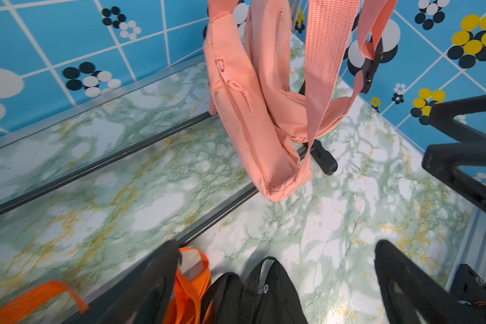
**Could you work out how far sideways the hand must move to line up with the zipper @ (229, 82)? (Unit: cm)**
left by 6.6 centimeters

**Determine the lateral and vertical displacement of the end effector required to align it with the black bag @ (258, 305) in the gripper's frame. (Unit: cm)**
left by 2.3 centimeters, down by 27.1 centimeters

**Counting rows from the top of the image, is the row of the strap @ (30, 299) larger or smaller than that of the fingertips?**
larger

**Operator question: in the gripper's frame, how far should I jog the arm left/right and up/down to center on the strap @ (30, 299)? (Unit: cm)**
left by 31.6 centimeters, down by 21.1 centimeters

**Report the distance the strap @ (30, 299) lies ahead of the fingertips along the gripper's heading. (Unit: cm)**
8.6 centimeters

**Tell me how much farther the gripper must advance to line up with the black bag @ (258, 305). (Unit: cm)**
10.7 centimeters

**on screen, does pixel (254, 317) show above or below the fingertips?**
below

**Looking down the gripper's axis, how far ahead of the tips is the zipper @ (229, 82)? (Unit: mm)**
253 millimeters

